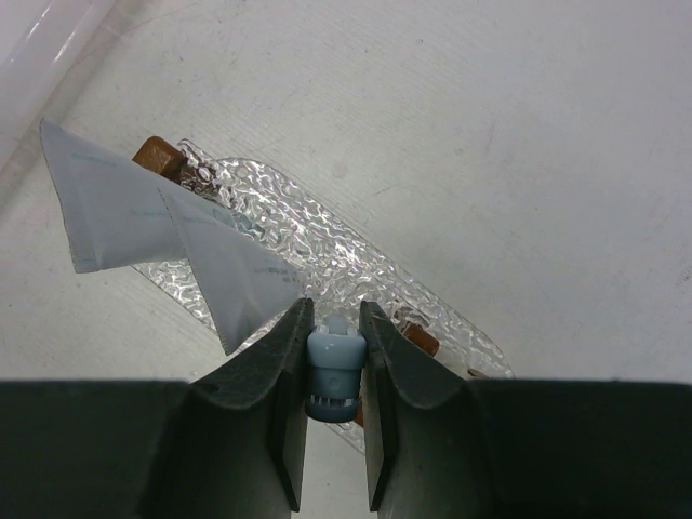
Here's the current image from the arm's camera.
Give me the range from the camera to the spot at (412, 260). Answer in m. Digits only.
0.300

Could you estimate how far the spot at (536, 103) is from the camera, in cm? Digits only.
30.2

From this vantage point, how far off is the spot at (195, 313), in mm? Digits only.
302

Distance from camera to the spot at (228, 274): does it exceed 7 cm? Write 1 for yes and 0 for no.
1

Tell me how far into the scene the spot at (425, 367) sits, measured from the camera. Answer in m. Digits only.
0.087

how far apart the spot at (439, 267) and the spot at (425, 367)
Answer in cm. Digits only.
21.8

